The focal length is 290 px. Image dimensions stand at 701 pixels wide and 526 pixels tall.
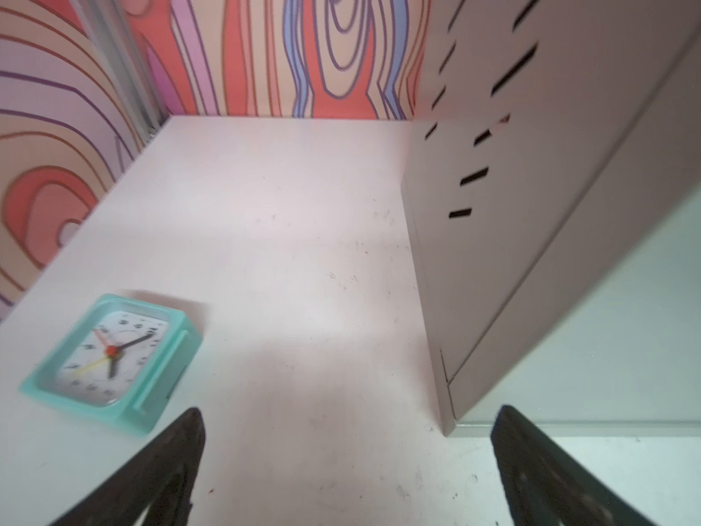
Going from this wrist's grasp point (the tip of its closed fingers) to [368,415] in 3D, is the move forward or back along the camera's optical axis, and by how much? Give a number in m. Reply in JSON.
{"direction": "forward", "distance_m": 0.076}

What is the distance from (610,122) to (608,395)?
10.9 centimetres

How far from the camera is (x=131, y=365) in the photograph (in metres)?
0.160

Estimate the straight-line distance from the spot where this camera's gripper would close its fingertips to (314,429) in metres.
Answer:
0.082

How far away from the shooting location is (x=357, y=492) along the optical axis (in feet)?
0.491

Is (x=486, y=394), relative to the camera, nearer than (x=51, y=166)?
Yes

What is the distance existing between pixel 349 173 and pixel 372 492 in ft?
0.847

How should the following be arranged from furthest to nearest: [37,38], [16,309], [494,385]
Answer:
[37,38] → [16,309] → [494,385]

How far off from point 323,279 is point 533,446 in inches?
6.68

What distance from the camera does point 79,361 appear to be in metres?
0.160

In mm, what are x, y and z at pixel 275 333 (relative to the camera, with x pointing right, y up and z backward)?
(-51, -45, -200)

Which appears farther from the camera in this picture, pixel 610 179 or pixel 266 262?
pixel 266 262

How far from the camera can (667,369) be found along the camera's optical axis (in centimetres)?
10.1

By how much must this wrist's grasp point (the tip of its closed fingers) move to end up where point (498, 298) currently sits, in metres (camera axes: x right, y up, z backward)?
(0.056, 0.037, -0.013)

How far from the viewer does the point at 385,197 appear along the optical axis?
291mm

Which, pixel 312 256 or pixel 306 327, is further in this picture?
pixel 312 256

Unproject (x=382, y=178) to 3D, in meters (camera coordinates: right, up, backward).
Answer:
(0.034, 0.084, -0.310)

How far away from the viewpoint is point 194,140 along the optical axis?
353 mm

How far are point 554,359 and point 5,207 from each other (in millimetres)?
414

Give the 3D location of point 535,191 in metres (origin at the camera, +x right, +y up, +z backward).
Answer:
(0.054, 0.020, -0.087)

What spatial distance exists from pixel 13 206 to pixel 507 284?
401mm

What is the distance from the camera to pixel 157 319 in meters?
0.177

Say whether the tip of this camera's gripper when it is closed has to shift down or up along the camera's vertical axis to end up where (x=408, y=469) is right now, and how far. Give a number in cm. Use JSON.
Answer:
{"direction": "down", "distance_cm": 5.1}

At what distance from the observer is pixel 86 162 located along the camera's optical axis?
335 mm

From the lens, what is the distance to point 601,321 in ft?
0.254

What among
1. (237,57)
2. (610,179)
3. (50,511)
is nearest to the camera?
(610,179)

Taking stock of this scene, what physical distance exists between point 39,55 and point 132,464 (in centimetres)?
40.6
